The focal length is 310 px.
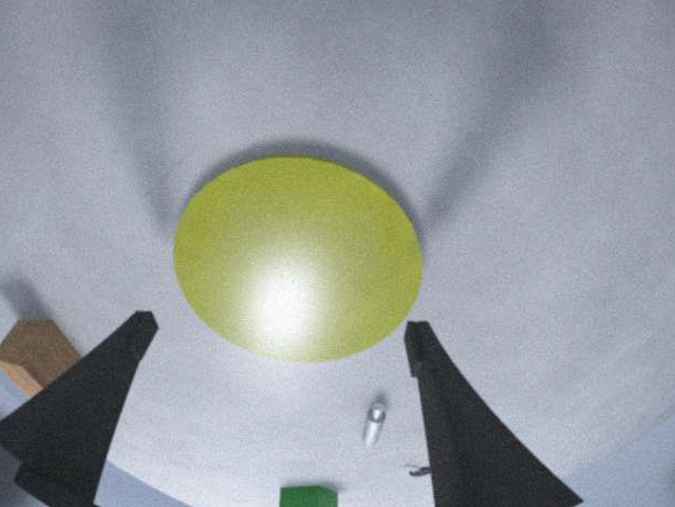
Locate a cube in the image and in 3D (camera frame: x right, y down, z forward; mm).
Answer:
(307,503), at (-30, 253, 246)

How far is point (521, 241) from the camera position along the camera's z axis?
101 millimetres

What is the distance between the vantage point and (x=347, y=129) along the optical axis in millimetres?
81

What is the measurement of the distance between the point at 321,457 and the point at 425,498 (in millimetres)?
257

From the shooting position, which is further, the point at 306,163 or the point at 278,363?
the point at 278,363

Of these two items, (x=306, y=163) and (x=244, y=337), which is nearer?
(x=306, y=163)

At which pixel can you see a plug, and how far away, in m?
[373,424], 0.153 m

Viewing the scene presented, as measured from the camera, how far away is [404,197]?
9.2cm

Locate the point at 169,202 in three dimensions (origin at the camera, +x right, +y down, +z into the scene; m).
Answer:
(-0.055, -0.017, 0.091)

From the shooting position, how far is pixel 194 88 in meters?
0.072

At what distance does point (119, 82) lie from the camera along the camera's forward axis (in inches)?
2.69

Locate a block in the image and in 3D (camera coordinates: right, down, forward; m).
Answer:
(34,355), at (-0.166, 0.055, 0.107)

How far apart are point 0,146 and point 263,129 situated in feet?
0.406

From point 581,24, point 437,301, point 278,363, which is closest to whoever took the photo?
point 581,24

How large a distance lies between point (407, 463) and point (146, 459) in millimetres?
287

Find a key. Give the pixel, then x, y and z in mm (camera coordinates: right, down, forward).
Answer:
(417, 470), at (73, 197, 232)

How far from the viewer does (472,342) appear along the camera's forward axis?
0.131 m

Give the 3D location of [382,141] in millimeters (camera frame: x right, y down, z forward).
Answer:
(13, -31, 83)

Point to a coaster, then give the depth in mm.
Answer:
(298, 258), 99 mm

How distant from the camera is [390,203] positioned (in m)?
0.089

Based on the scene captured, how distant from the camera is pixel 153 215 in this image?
3.69 inches

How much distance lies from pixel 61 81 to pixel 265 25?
7.3 cm
